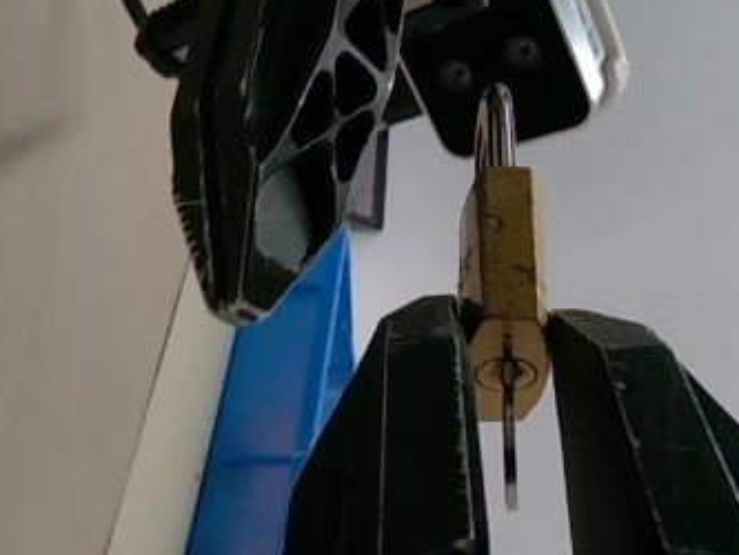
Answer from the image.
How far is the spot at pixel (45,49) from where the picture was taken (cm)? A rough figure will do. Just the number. 27
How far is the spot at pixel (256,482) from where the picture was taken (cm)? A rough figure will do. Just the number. 48
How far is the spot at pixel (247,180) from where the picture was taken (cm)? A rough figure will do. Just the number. 12
